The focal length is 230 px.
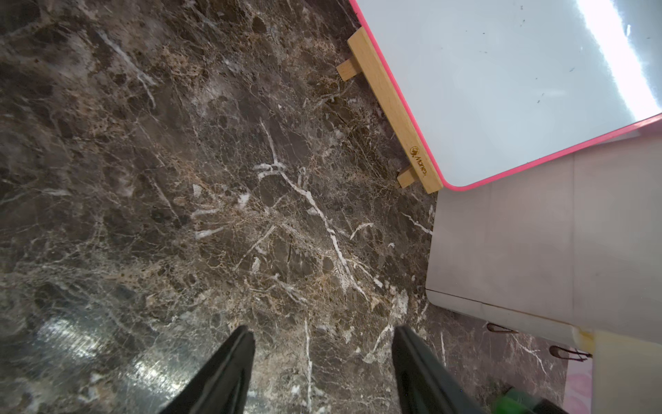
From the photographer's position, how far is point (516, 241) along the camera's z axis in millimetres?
275

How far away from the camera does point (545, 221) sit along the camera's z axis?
0.850ft

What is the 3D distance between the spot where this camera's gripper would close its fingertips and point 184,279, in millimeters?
151

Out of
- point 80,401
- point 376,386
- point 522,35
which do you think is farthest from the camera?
point 376,386

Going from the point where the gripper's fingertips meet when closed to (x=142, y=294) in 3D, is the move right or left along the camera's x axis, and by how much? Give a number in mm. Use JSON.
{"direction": "left", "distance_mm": 139}

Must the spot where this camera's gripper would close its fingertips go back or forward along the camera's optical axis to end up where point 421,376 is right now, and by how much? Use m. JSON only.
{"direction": "back", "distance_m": 0.022}

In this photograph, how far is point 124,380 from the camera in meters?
0.17

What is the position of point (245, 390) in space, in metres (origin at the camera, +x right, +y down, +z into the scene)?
(-0.028, 0.063, 0.084)

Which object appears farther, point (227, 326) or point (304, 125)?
point (304, 125)

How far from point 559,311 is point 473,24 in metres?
0.27

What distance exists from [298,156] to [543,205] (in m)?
0.29

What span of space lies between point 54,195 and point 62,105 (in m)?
0.06

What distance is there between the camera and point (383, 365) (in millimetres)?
291

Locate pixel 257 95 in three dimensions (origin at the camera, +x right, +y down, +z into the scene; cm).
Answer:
(-6.7, -10.6, 23.7)

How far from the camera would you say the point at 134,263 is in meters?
0.18

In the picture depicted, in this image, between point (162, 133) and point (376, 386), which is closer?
point (162, 133)

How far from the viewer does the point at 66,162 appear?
163mm

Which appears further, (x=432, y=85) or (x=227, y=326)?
(x=432, y=85)

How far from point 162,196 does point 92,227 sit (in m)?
0.05

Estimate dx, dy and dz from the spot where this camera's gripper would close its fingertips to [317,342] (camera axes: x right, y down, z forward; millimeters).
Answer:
(-6, 87, 153)

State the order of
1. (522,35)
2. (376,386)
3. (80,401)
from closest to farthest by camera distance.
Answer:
1. (80,401)
2. (522,35)
3. (376,386)

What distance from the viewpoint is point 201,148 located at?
207 mm

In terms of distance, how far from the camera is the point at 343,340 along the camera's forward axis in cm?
26.4

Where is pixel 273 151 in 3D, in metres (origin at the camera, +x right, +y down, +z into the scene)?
(-0.052, -0.053, 0.240)

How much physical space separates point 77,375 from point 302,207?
204 millimetres

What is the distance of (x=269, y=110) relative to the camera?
24.2cm

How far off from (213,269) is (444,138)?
0.28 meters
